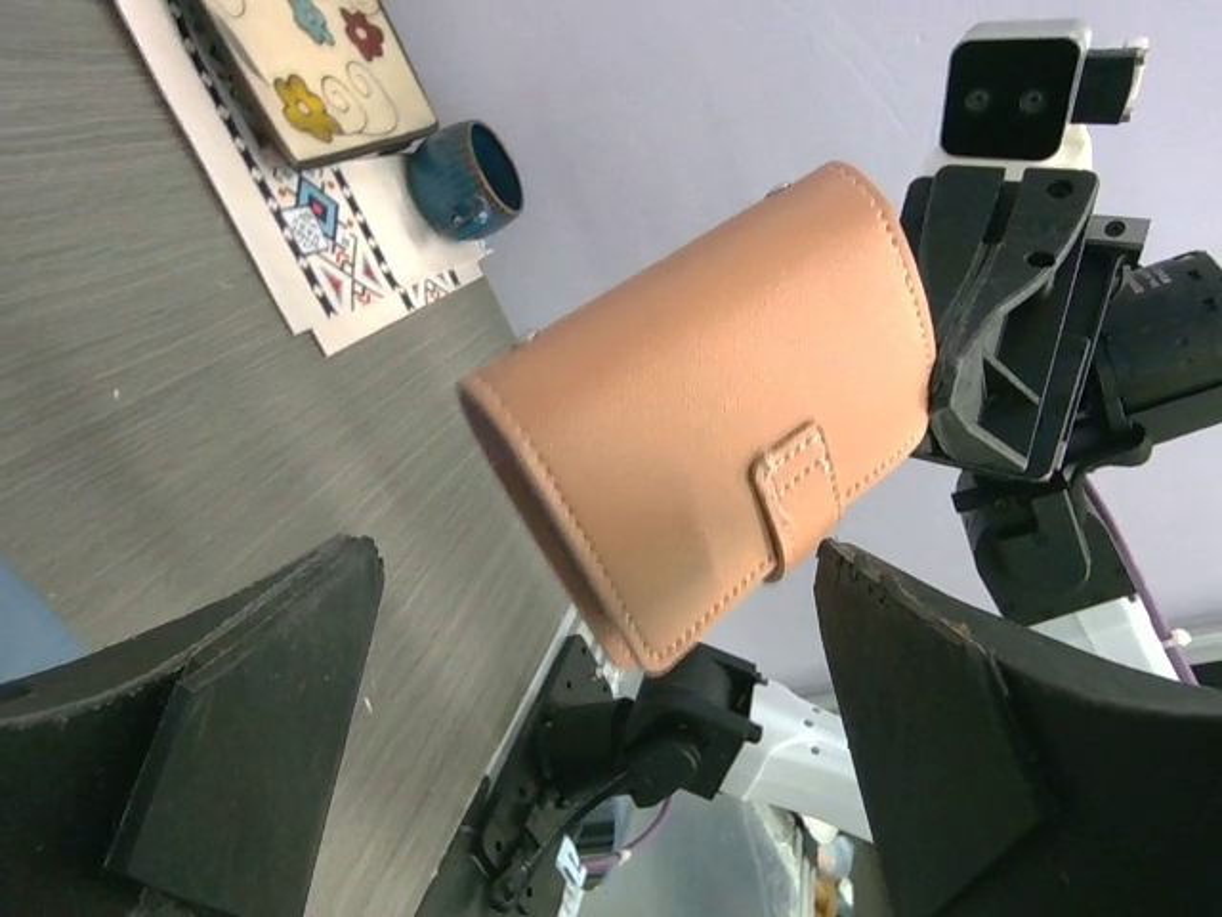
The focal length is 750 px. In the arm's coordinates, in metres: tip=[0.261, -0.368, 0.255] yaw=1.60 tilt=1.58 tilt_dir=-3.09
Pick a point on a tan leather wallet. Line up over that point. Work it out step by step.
Tan leather wallet: pixel (680, 438)
Going straight down, the gripper lands at: (596, 554)
Offset right in the picture ≈ -0.008 m (as if seen from straight overhead; perspective puts the point's pixel right of the landing spot)
Offset up in the picture ≈ 0.015 m
Picture right, in the arm's axes = (cos(yaw), sin(yaw)) = (cos(1.60), sin(1.60)) = (-0.029, 1.000)
Picture up, in the arm's axes = (-sin(yaw), cos(yaw)) = (-1.000, -0.029)
Move = offset right * picture right + offset up * picture up = -0.008 * (-0.029, 1.000) + 0.015 * (-1.000, -0.029) = (-0.015, -0.008) m
Goal = tip + move = (0.261, -0.368) + (-0.015, -0.008) = (0.246, -0.376) m
Distance to move = sqrt((-0.015)^2 + (-0.008)^2) = 0.017 m
Lined up to begin with (within 0.02 m)? 0.017 < 0.02, so yes
